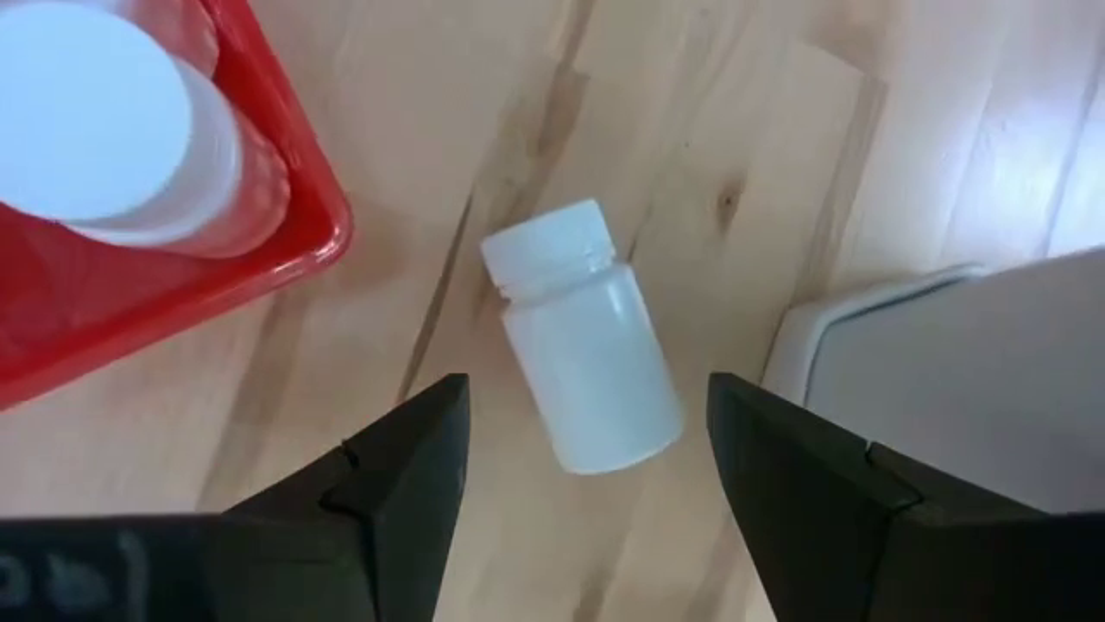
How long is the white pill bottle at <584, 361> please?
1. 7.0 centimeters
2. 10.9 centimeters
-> 1.
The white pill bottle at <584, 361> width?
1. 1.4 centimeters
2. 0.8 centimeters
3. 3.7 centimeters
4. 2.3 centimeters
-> 3.
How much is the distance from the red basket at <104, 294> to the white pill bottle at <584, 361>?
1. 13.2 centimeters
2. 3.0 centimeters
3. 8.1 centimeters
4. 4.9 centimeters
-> 1.
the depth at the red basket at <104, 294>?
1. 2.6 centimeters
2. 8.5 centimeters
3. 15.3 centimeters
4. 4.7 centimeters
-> 3.
